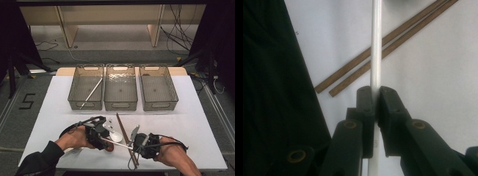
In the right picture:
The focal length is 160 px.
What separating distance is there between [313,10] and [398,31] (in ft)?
0.277

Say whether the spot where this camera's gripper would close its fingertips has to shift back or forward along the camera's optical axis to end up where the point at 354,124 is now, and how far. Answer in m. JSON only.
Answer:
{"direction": "back", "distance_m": 0.044}

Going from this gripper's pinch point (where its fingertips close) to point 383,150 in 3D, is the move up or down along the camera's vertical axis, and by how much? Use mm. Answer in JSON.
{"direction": "down", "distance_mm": 62}

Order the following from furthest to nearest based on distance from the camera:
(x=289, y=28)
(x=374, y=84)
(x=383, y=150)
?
(x=383, y=150)
(x=289, y=28)
(x=374, y=84)

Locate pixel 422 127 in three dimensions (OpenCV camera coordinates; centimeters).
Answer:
(2.6, 1.7, 6.7)

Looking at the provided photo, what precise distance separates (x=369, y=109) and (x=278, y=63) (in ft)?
0.489

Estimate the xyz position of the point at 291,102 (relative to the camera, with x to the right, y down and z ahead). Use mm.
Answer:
(-78, 16, 182)

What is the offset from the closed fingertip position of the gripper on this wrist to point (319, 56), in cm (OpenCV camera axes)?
(-4.9, -3.7, 4.4)

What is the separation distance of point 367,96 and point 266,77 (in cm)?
15.0

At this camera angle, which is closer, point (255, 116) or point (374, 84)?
point (374, 84)

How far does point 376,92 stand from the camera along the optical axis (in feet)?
0.293

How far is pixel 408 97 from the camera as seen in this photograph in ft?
0.560

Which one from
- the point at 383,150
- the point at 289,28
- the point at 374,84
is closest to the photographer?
the point at 374,84

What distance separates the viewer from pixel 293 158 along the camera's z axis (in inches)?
2.16

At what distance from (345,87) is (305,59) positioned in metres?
0.048

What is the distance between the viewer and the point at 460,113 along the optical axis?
179 millimetres

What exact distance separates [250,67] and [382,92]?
17.2 centimetres

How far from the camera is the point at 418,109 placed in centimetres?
17.3

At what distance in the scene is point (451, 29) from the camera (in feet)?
0.549

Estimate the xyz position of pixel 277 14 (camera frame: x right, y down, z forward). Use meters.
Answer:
(-0.094, -0.084, 0.181)

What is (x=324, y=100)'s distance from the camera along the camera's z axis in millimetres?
162

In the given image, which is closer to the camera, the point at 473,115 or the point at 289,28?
the point at 289,28

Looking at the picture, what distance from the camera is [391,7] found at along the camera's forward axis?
0.520 feet

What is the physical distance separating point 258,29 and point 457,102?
0.242 m

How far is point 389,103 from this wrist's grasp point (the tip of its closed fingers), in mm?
35

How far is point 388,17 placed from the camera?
0.523ft

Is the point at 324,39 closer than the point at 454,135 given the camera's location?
Yes
